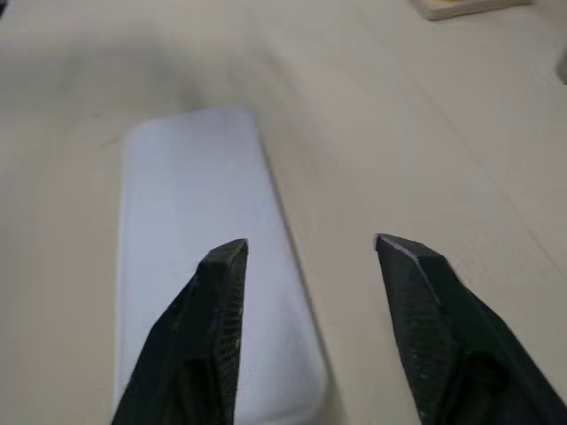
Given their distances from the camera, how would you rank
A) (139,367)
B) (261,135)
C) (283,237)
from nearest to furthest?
(139,367), (283,237), (261,135)

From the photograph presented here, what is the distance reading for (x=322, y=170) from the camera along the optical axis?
23.9 cm

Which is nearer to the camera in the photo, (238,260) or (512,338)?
(512,338)

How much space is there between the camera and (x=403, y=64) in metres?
0.320

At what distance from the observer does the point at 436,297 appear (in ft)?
0.218

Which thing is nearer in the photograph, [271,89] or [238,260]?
[238,260]

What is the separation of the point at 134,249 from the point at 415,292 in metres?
0.176

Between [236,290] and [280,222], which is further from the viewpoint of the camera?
[280,222]

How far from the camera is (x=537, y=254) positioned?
0.204m

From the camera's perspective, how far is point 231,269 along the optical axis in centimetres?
7.8

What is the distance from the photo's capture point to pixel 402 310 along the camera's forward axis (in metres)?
0.082

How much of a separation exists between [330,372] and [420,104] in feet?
0.731

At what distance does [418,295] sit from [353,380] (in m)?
0.102

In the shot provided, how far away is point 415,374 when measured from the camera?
7.5cm

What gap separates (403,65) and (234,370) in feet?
1.054

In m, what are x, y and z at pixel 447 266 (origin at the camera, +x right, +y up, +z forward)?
(0.036, -0.011, 0.074)

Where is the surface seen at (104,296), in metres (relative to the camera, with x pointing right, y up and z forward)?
(-0.096, -0.046, 0.192)

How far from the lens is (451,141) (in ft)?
0.848

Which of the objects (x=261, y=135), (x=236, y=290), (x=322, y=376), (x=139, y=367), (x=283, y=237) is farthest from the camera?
(x=261, y=135)

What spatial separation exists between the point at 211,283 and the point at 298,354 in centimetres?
10.9

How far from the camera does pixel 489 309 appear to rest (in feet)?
0.218

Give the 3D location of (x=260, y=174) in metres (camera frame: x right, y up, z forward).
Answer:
(-0.012, 0.025, 0.234)

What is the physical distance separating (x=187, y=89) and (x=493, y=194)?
0.823 feet
